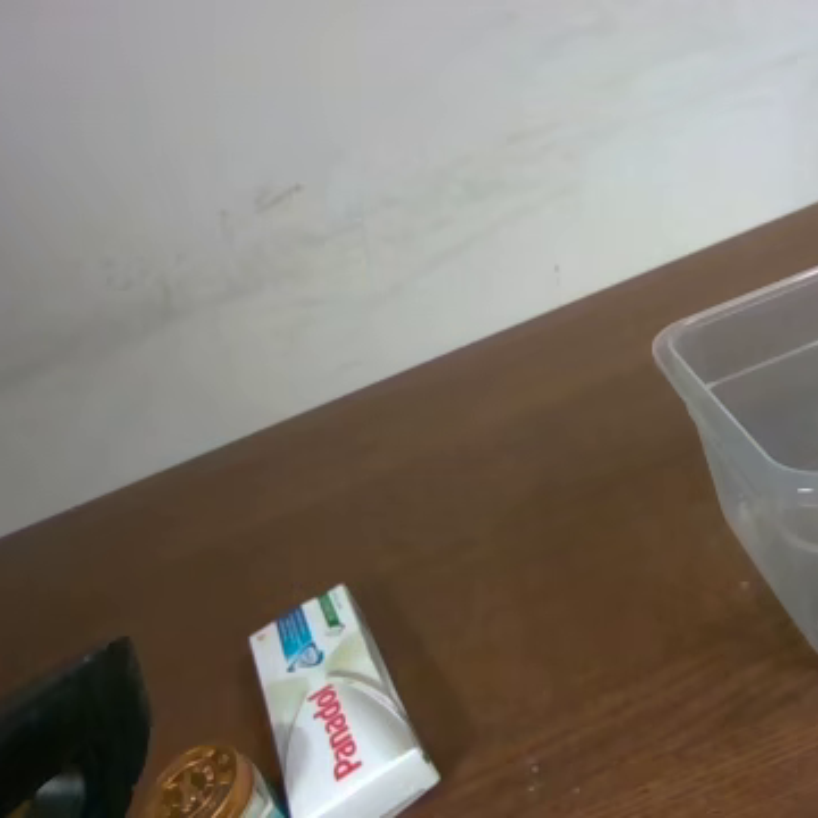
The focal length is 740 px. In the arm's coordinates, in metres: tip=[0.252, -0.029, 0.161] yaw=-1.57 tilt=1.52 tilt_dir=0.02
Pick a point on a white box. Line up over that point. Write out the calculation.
White box: pixel (353, 757)
Spot straight below the gripper: below the picture
Error right in the picture ≈ -0.108 m
Error up in the picture ≈ 0.107 m
Picture right, in the arm's axes = (cos(yaw), sin(yaw)) = (cos(-1.57), sin(-1.57)) = (0.001, -1.000)
Picture up, in the arm's axes = (-sin(yaw), cos(yaw)) = (1.000, 0.001)
Move = error right × picture right + error up × picture up = -0.108 × (0.001, -1.000) + 0.107 × (1.000, 0.001) = (0.107, 0.108) m
Target = tip + move = (0.252, -0.029) + (0.107, 0.108) = (0.359, 0.079) m
Length of the move = √(0.107² + 0.108²) = 0.152 m
Lined up to begin with (within 0.02 m)? 0.152 ≥ 0.02, so no
